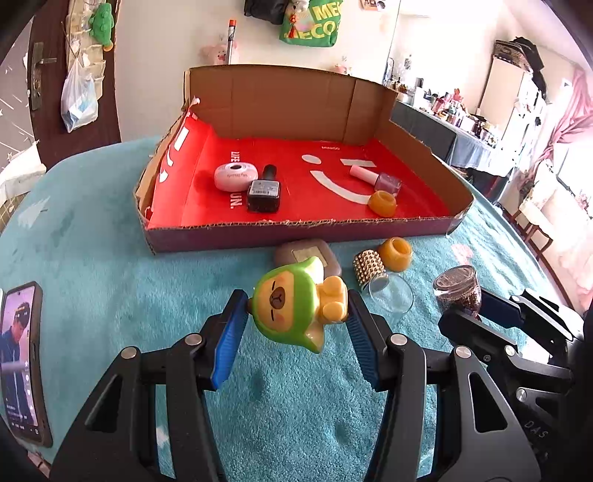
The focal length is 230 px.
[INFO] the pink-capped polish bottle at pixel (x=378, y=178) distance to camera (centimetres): 30
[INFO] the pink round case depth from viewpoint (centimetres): 24
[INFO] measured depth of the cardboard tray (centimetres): 19
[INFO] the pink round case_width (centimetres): 5
